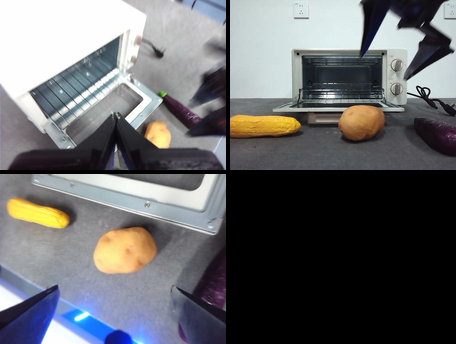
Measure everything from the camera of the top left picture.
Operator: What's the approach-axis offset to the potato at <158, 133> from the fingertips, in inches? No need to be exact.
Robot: 9 in
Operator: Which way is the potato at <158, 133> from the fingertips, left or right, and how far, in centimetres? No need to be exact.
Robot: right: 11 cm
